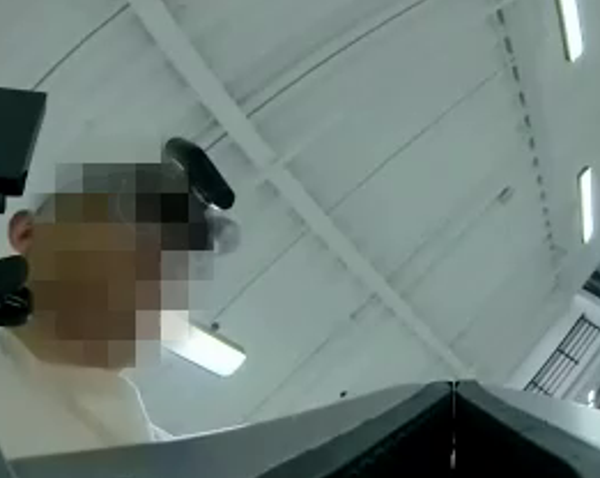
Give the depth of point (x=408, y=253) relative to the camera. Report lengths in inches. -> Around 100.4 in.
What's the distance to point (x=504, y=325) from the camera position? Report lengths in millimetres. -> 3685 mm from the camera.
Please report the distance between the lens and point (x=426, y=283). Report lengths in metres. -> Point (x=426, y=283) sits about 2.765 m away.
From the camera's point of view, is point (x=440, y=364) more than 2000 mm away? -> Yep
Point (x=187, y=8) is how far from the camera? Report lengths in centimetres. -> Roughly 144.2 cm from the viewpoint.
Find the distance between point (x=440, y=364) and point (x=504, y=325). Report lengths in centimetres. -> They're about 109.2 cm apart.
